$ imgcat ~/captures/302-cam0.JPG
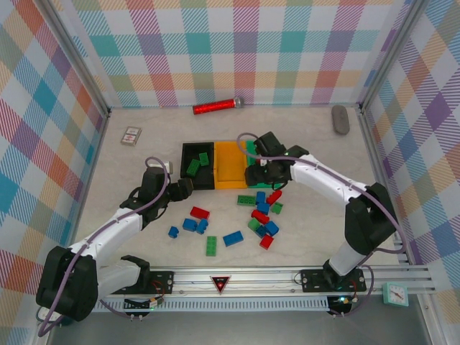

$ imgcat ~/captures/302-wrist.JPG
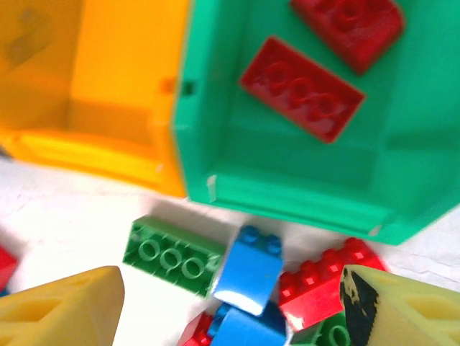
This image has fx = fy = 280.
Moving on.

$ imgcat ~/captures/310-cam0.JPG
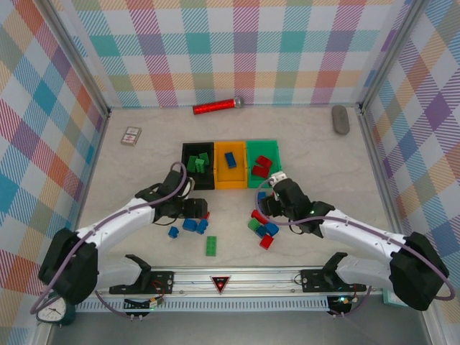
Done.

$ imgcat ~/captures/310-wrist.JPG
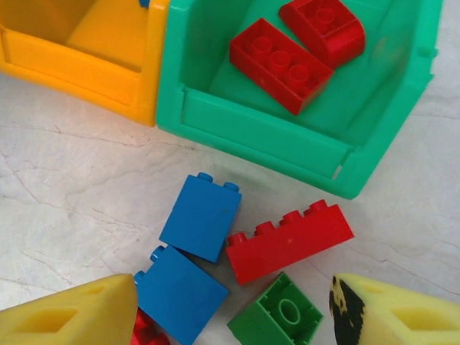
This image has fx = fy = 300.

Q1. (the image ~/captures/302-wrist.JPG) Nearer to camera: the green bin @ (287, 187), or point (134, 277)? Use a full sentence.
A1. Comparing the green bin @ (287, 187) with point (134, 277), the nearer to the camera is the green bin @ (287, 187).

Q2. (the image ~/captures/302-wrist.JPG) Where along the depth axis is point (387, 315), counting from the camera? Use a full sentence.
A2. The range from the camera to point (387, 315) is 2.6 inches.

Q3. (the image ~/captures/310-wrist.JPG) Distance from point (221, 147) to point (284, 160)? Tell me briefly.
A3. Straight-line distance, point (284, 160) to point (221, 147): 1.4 inches.

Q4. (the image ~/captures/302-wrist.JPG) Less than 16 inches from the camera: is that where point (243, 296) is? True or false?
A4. true

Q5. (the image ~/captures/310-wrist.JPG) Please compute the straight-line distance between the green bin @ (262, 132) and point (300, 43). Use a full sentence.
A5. The distance of the green bin @ (262, 132) from point (300, 43) is about 4.1 inches.

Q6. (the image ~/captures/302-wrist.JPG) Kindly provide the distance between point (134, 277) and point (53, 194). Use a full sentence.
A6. In the real scene, point (134, 277) and point (53, 194) are separated by 3.6 inches, point to point.

